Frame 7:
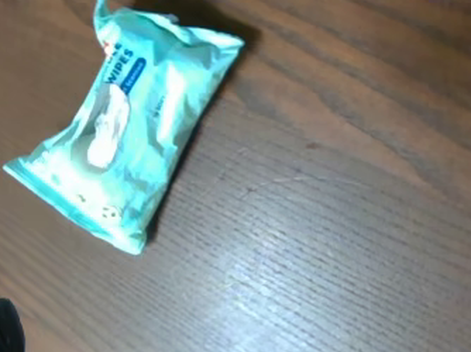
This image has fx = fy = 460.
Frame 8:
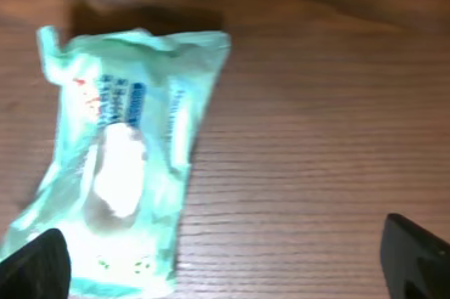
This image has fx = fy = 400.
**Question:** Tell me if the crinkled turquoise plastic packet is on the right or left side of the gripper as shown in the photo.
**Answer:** Left

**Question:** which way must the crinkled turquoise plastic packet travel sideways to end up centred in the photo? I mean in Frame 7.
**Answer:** Right

